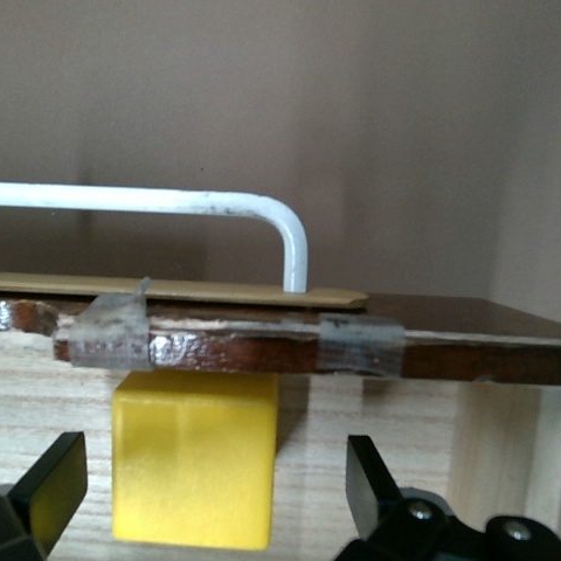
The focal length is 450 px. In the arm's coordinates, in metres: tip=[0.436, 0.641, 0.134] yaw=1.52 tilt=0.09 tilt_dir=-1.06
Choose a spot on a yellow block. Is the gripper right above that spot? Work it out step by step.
Yellow block: pixel (195, 458)
Spot straight below the gripper: (220, 446)
Offset right in the picture ≈ -0.004 m
Offset up in the picture ≈ 0.011 m, after correcting for the viewing angle (in raw pixels, the point is below the landing spot)
Picture right, in the arm's axes = (cos(yaw), sin(yaw)) = (cos(1.52), sin(1.52)) = (0.051, 0.999)
Picture up, in the arm's axes = (-sin(yaw), cos(yaw)) = (-0.999, 0.051)
Move = offset right × picture right + offset up × picture up = -0.004 × (0.051, 0.999) + 0.011 × (-0.999, 0.051) = (-0.011, -0.003) m
Goal = tip + move = (0.436, 0.641) + (-0.011, -0.003) = (0.425, 0.638) m
Length of the move = √((-0.011)² + (-0.003)²) = 0.011 m
Lined up (within 0.02 m)? 0.011 < 0.02, so yes
